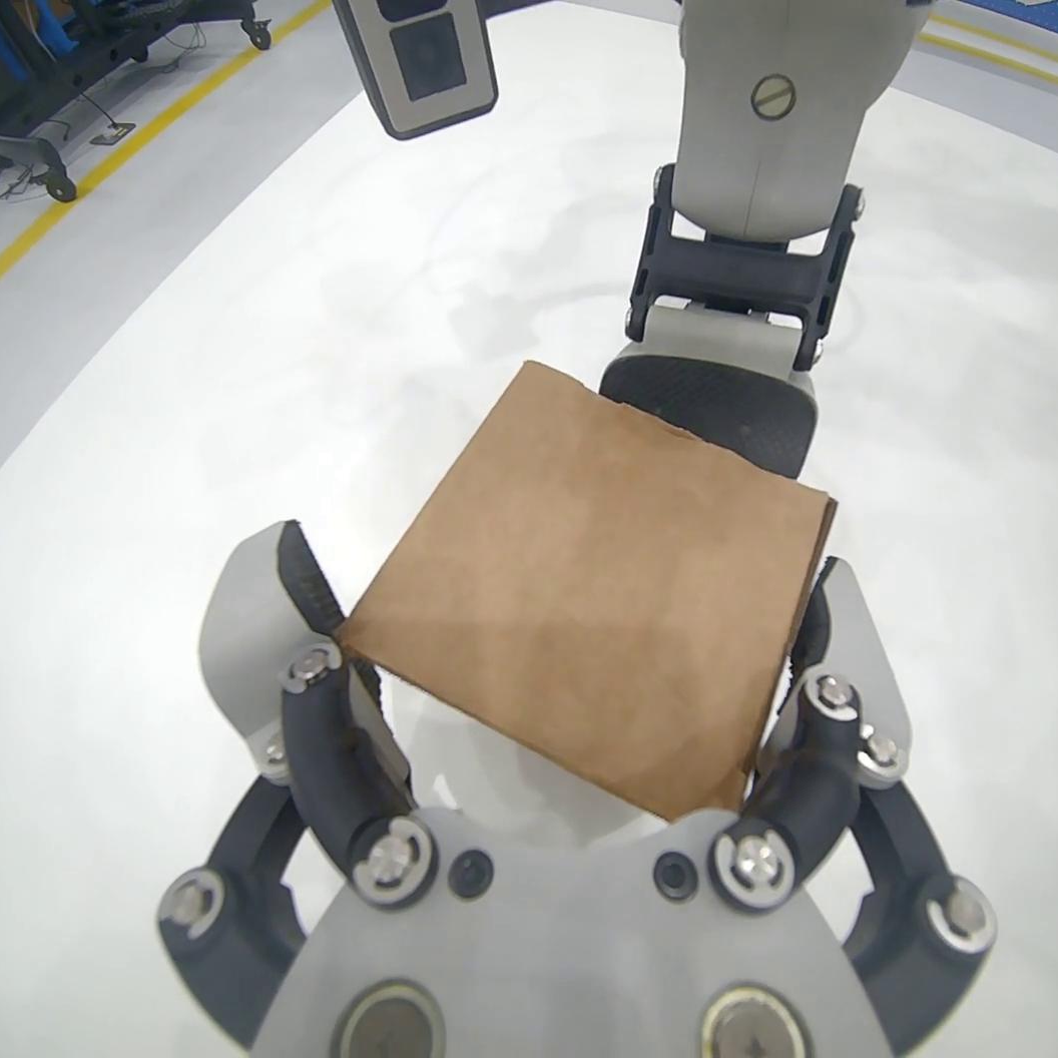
Planning a pinch grasp on the carton: how wide is it? I need it in meters. Just the number.
0.08
